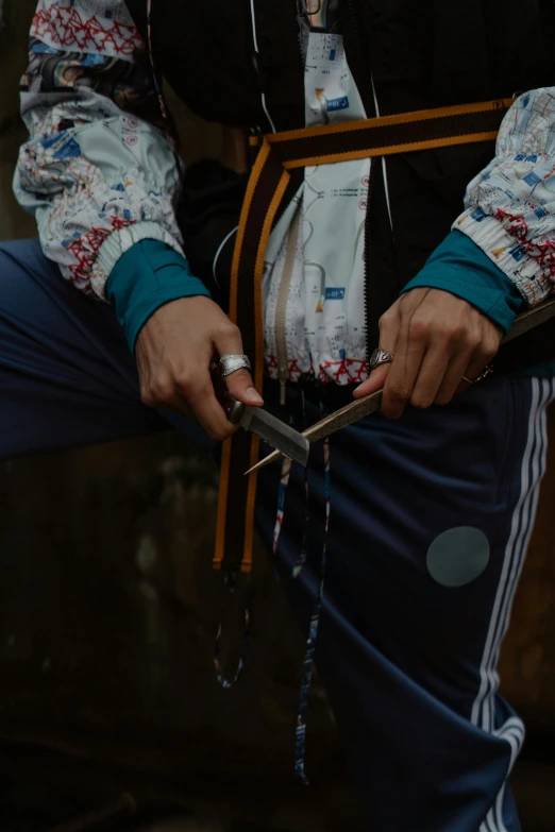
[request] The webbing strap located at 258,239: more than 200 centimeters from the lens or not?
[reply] no
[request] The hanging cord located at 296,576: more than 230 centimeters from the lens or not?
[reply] no
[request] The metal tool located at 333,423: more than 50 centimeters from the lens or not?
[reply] yes
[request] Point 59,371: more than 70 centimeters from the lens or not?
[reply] yes
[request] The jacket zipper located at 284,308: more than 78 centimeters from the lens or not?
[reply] yes
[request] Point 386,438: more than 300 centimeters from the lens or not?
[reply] no
